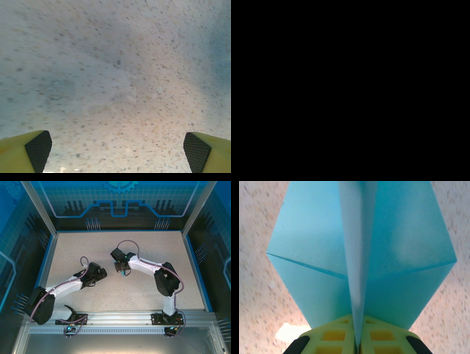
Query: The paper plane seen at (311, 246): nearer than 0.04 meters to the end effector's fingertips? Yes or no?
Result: No.
